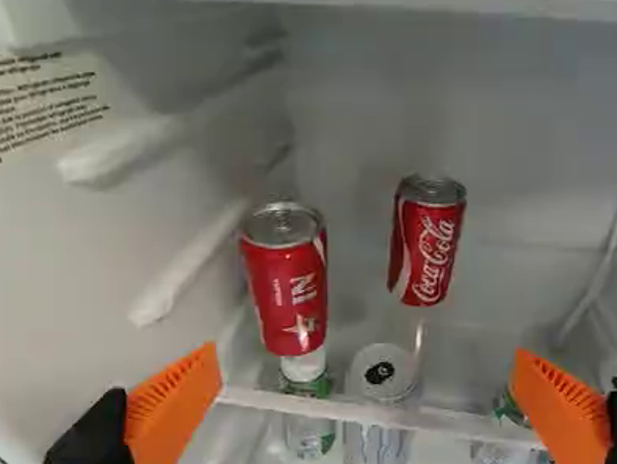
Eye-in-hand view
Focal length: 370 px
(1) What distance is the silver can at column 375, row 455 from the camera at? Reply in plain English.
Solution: The estimated depth of the silver can at column 375, row 455 from the camera is 301 millimeters.
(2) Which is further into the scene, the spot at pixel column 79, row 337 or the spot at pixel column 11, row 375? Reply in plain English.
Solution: Ranking the spot at pixel column 79, row 337 and the spot at pixel column 11, row 375 by depth, the farther comes out as the spot at pixel column 79, row 337.
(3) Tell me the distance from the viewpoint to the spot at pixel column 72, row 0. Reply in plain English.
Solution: Measured from the camera, the spot at pixel column 72, row 0 is 170 millimeters away.
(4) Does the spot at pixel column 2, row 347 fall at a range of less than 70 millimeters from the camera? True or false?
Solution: False.
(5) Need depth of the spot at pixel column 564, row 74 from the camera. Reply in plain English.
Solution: The spot at pixel column 564, row 74 sits 330 millimeters from the camera.
